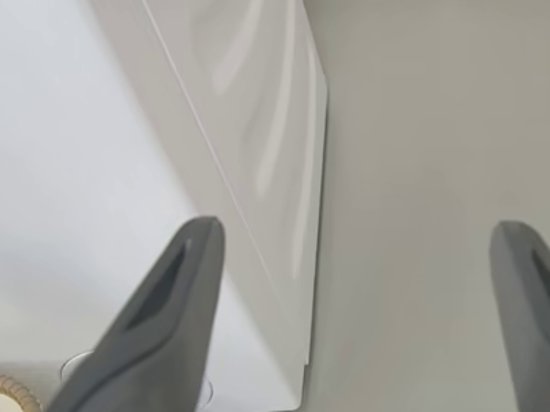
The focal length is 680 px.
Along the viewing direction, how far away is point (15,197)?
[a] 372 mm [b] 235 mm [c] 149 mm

[a] 372 mm

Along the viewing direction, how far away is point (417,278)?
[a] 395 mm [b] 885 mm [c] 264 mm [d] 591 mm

[d] 591 mm

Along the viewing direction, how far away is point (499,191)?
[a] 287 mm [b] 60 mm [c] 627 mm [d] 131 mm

[c] 627 mm

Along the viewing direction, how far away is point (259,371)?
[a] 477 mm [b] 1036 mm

[a] 477 mm

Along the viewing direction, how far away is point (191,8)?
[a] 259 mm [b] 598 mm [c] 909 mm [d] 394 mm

[d] 394 mm

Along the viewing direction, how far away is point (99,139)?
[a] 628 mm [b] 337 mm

[b] 337 mm

